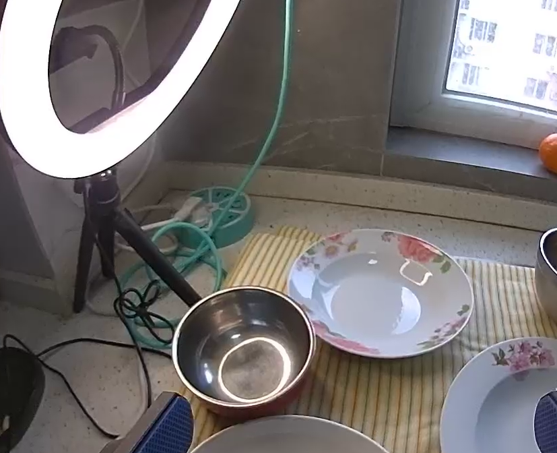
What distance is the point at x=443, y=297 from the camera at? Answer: About 37.9 cm
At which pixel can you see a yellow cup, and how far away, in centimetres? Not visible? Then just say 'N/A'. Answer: N/A
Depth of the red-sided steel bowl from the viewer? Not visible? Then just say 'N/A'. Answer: About 33.6 cm
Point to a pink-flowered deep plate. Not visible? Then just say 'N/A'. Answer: x=515, y=420
